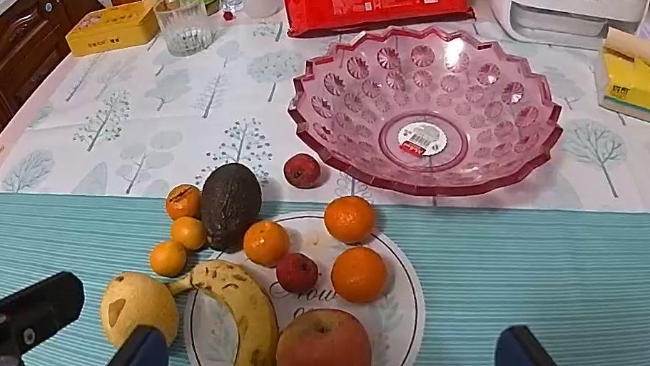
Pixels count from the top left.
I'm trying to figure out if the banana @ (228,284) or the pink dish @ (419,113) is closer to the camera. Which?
banana
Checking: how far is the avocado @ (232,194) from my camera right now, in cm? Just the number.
38.1
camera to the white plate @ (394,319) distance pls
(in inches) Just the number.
13.7
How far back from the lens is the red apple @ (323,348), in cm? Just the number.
28.1
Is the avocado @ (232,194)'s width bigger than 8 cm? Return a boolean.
false
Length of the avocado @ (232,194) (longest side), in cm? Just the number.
8.0
